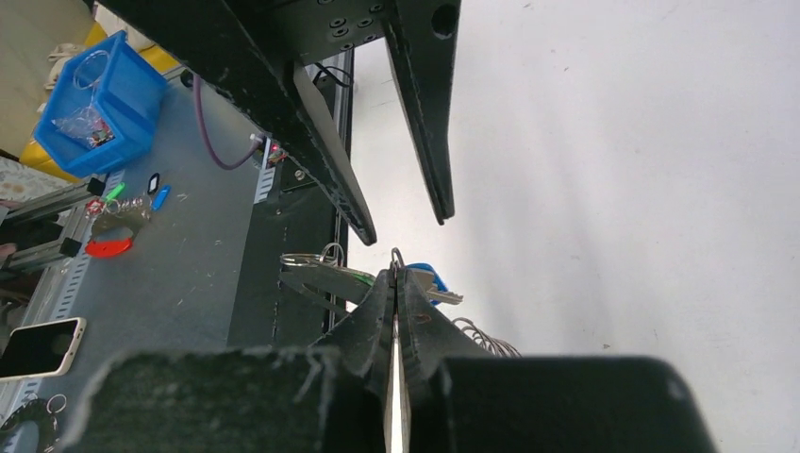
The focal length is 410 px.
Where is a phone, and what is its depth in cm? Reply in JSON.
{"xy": [39, 347], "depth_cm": 58.9}
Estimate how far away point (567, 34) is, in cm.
47.6
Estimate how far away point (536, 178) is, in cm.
40.6
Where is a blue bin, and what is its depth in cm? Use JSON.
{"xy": [94, 100], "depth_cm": 67.1}
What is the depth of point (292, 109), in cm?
11.7
